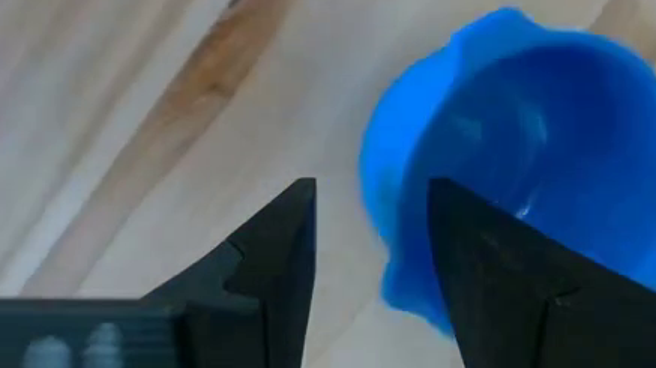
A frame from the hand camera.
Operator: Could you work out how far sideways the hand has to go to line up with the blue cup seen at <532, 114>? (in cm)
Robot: 4.7cm to the right to line up with the blue cup seen at <532, 114>.
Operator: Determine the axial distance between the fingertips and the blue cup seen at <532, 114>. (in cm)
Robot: Still 3.4cm.
